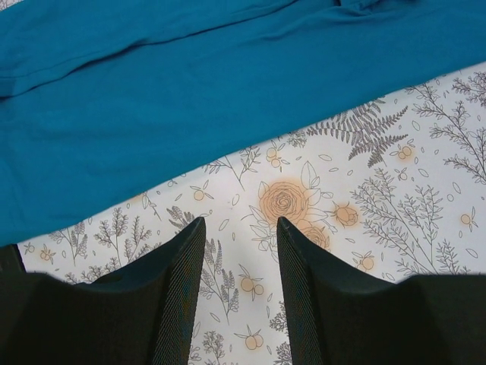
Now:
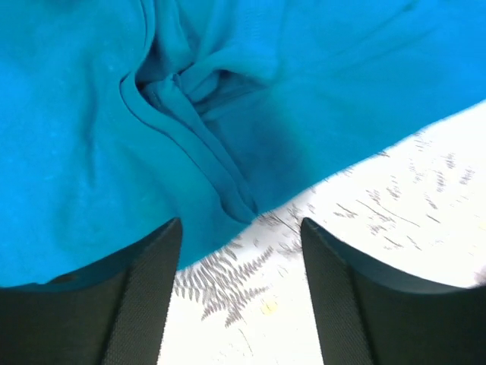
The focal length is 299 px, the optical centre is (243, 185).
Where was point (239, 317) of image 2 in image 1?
[380, 159]
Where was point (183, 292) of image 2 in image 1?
[337, 133]
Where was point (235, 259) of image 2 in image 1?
[379, 111]
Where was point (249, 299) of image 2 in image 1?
[389, 144]
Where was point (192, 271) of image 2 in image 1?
[346, 117]
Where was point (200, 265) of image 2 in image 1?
[352, 112]
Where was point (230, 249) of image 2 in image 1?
[375, 104]
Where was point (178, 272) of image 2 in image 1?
[334, 117]
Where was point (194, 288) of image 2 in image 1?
[346, 131]
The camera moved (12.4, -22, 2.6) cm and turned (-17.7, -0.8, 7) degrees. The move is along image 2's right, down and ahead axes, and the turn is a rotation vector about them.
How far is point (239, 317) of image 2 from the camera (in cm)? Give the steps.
Match in image 1: (380, 159)
Lens distortion: small
With the camera's turn undone = (380, 159) rotated by (17.7, 0.8, -7) degrees = (387, 41)
Disparity in y = 41 - 317 = -276 px
Pixels from centre = 41 - 185 = -144 px
Depth = (focal length * move down - pixels from centre * move ahead) / disparity = (299 * (-22) - (-144) * 2.6) / (-276) = (-6578 - (-374.4)) / (-276) = -6203.6 / (-276) = 22.5 cm
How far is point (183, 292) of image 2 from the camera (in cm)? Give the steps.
Match in image 1: (337, 133)
Lens distortion: small
With the camera's turn undone = (337, 133) rotated by (17.7, 0.8, -7) degrees = (339, 15)
Disparity in y = 15 - 292 = -277 px
Pixels from centre = 15 - 185 = -170 px
Depth = (focal length * move down - pixels from centre * move ahead) / disparity = (299 * (-22) - (-170) * 2.6) / (-277) = (-6578 - (-442)) / (-277) = -6136 / (-277) = 22.2 cm
